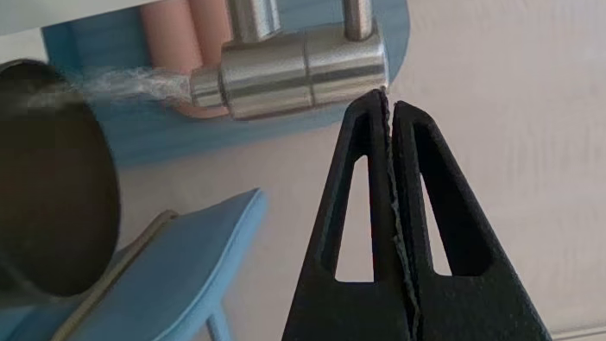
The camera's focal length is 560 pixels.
Prompt: depth of the spot at (553, 198)
Report lengths in inches.
Response: about 46 inches

Prompt: Assess if the spot at (499, 37) is at a larger distance from the camera than the spot at (267, 104). Reply YES or NO.
Response: YES

Prompt: Need depth of the spot at (517, 159) from the camera. Report lengths in inches.
Response: about 46 inches

Prompt: Work out how far the spot at (406, 51) is from the camera's viewpoint. Report lengths in inches.
Response: about 44 inches

Prompt: The spot at (594, 138) closer than 80 inches to the lens? Reply YES or NO.
Response: YES

Prompt: If I'm looking through this camera, how far away is the spot at (548, 4)? Report lengths in inches.
Response: about 43 inches

